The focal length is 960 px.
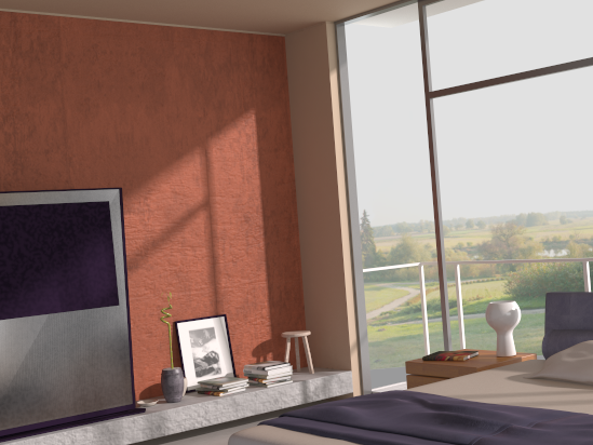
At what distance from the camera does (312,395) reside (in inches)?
300

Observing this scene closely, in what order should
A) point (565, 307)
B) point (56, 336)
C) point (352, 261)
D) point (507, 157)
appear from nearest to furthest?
1. point (565, 307)
2. point (56, 336)
3. point (352, 261)
4. point (507, 157)

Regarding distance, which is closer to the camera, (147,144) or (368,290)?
(147,144)

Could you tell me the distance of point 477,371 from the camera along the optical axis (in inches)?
222

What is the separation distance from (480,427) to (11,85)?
4.48 m

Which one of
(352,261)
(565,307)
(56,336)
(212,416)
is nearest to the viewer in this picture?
(565,307)

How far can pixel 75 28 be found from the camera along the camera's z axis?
7.21m

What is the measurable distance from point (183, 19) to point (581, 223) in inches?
745

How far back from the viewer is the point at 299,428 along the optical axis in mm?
4334

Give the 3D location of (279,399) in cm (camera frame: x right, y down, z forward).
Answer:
(-13, 135, 744)

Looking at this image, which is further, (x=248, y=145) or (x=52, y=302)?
(x=248, y=145)

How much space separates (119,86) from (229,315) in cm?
202

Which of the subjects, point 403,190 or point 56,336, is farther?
point 403,190

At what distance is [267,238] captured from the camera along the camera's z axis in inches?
321

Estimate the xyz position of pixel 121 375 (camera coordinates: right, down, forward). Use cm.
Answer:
(-120, 105, 679)

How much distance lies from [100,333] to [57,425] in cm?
65

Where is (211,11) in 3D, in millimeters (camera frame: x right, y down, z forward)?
(-643, -1603, 7319)

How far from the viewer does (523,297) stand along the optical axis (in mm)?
24555

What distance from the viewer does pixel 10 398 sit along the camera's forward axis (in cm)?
633

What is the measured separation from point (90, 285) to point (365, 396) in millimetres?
2600

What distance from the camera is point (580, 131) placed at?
24473mm

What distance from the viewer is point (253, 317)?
26.3ft

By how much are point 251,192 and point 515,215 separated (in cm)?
1758
